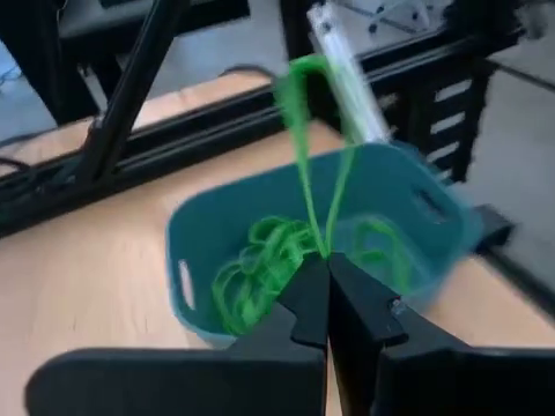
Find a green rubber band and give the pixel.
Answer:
(312,151)

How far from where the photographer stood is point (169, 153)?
35.2 centimetres

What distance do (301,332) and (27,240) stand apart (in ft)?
1.111

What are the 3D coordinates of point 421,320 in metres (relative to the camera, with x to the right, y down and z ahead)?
(0.026, 0.020, 0.065)

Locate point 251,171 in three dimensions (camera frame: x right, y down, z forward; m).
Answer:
(-0.023, -0.033, 0.343)

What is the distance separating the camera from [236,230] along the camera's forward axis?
251mm

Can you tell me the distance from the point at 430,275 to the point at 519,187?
1.417 m

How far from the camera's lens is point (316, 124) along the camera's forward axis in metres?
0.381

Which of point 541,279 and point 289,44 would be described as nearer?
point 541,279

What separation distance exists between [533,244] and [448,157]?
93.9 cm

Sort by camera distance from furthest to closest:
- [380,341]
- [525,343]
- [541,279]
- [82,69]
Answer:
[82,69], [541,279], [525,343], [380,341]

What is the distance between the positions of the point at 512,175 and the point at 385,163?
1.457 m

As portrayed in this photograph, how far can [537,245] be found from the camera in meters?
1.174

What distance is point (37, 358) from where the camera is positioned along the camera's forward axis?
9.29 inches

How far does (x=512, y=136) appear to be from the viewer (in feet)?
5.235

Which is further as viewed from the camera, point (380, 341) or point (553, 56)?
point (553, 56)

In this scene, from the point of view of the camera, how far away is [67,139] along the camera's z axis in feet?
1.463

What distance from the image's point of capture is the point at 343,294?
0.259 feet
